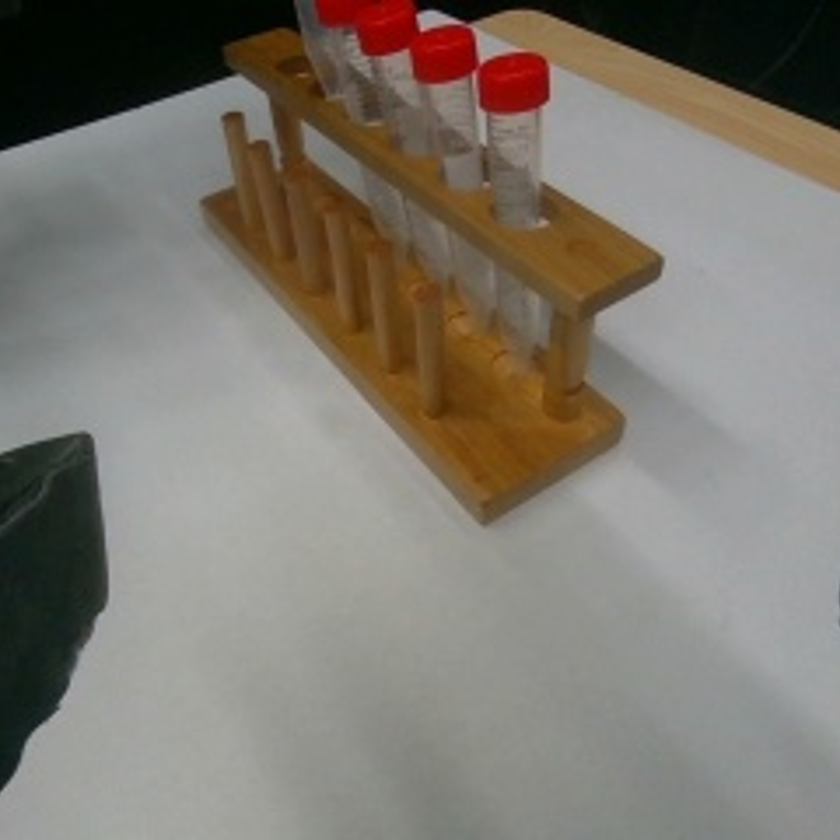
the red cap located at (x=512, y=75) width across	19 mm
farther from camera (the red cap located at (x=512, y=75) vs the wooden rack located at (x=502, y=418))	the wooden rack
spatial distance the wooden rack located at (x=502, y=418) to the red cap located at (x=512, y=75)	119 mm
